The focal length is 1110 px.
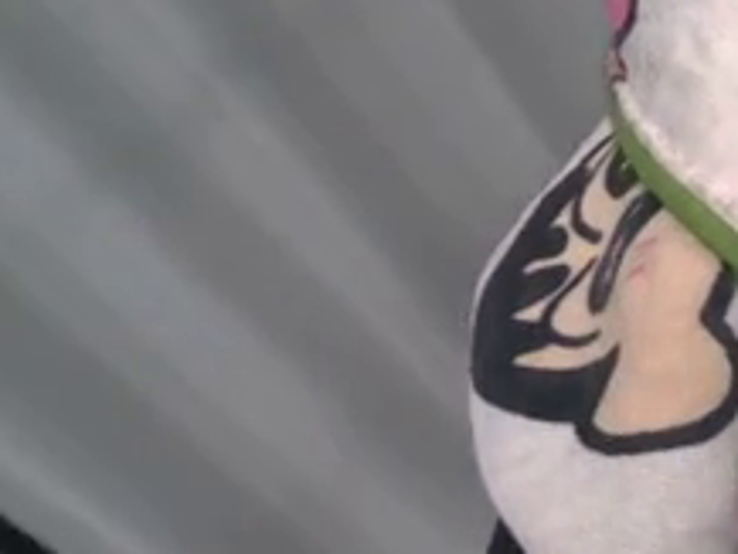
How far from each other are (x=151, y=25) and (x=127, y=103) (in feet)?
0.262

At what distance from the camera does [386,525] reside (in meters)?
1.451

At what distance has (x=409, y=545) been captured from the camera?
1.482 m

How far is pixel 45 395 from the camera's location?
1234 mm

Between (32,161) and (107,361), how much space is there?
235 mm

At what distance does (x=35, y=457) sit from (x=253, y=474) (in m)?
0.244

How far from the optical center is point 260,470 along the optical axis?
1362 millimetres

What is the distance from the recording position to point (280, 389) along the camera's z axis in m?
1.316

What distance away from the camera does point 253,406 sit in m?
1.316

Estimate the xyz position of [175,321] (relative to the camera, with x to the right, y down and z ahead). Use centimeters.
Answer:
(-20.1, 5.0, 124.2)

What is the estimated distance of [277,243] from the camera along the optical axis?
123.2cm

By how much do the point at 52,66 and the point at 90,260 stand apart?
20.2cm

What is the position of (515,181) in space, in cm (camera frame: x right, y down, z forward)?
(17.1, -10.8, 127.2)

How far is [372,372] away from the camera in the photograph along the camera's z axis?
52.85 inches

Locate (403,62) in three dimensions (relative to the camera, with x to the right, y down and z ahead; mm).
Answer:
(40, -220, 1172)

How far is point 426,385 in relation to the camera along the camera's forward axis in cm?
137.0
